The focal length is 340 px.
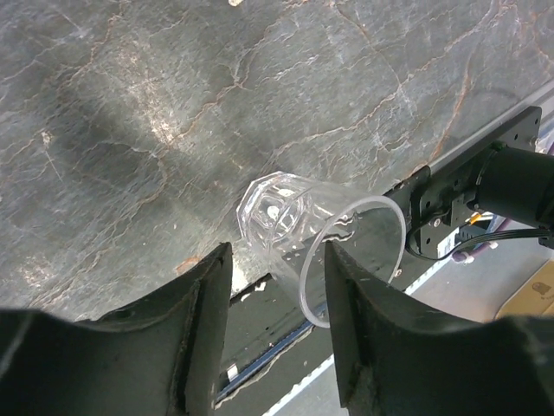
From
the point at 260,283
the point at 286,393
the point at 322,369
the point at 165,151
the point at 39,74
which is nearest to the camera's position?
the point at 39,74

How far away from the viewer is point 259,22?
0.528 ft

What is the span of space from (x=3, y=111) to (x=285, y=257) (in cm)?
11.7

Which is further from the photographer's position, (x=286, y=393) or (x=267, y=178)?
(x=286, y=393)

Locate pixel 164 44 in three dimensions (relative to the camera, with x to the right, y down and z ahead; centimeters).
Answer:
(-4.9, -6.9, 14.1)

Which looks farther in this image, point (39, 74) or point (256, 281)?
point (256, 281)

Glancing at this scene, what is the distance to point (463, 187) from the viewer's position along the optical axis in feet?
1.011

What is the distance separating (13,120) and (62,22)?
3.9 centimetres

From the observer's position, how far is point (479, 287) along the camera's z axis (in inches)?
17.34

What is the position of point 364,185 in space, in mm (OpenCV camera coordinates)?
(60, -17, 245)

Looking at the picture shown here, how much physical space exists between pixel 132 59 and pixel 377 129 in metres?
0.159

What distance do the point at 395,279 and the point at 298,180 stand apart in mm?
171

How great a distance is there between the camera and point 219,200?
181 millimetres

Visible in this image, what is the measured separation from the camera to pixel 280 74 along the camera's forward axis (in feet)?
0.578

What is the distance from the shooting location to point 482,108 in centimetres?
30.1

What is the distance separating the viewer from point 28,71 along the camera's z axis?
0.120m

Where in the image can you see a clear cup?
[286,217]

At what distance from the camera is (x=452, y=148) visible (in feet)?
0.967
